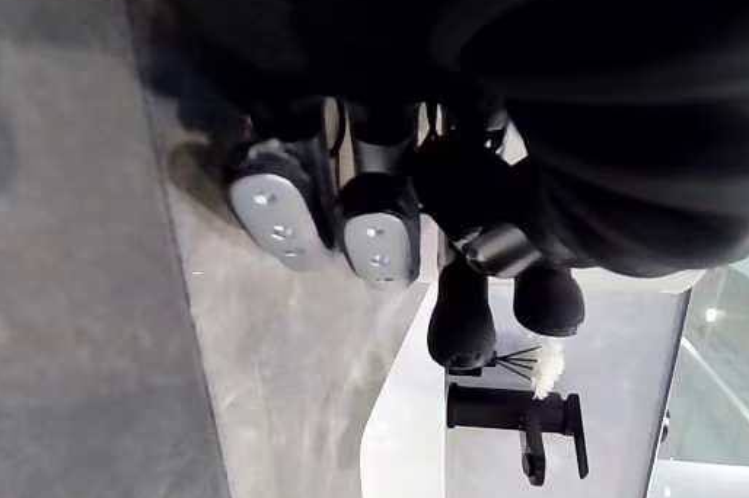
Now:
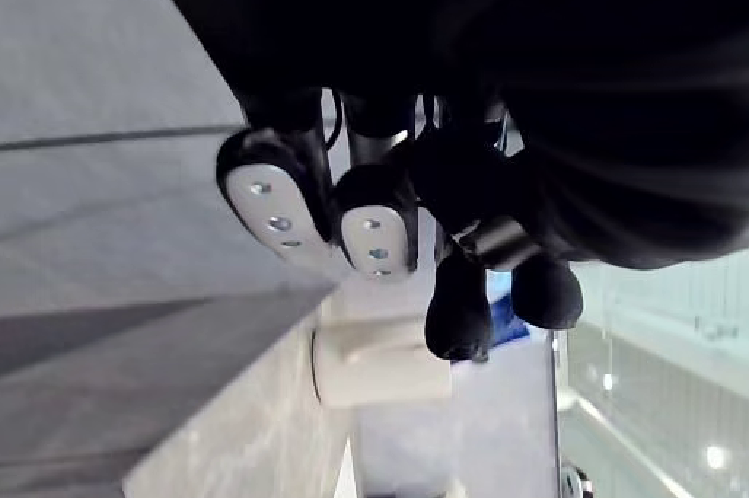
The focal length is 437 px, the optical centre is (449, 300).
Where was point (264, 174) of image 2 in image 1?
moved
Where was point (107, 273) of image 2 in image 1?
hidden
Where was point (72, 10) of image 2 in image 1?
out of view
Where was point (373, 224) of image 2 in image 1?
moved
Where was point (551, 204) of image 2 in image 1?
on the gripper
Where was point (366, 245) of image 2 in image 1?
moved
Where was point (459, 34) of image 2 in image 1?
on the gripper
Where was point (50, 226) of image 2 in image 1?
out of view
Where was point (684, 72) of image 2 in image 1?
on the gripper
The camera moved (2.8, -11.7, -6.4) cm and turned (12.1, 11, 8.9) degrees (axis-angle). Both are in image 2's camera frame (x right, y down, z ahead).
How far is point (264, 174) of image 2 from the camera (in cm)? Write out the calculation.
Same point in image 1: it moved, so can't triangulate
Estimated depth ~ 8.8 cm
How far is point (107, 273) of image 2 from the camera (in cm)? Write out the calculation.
Same point in image 1: hidden, so can't triangulate
Estimated depth ~ 51.6 cm
